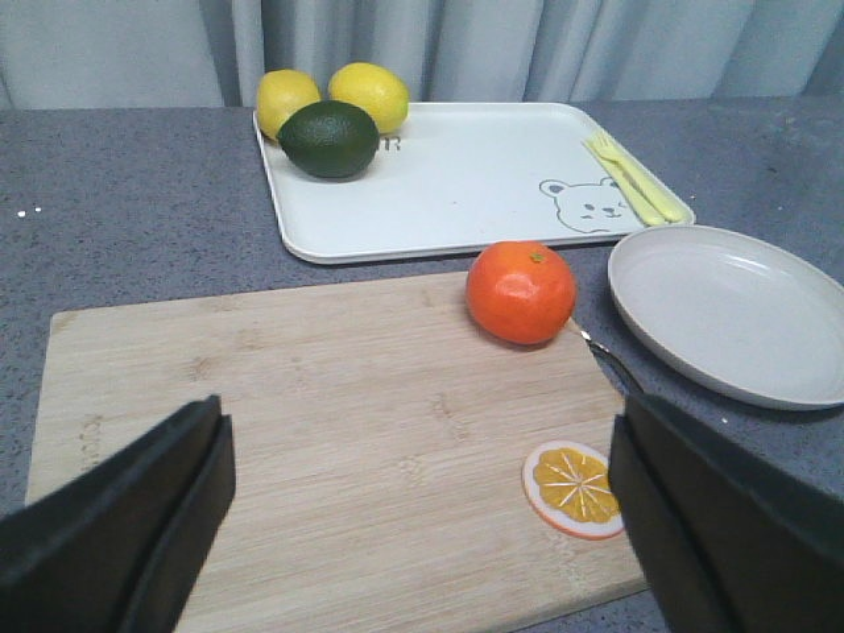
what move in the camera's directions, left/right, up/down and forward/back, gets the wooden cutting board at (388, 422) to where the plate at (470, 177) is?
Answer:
right by 0.064 m, then up by 0.180 m, then forward by 0.256 m
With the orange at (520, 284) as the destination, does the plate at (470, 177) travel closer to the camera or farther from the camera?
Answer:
closer
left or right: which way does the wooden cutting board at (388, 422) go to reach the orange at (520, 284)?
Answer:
right
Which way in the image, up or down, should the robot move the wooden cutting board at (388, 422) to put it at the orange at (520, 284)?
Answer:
up
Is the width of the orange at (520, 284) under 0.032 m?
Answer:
no
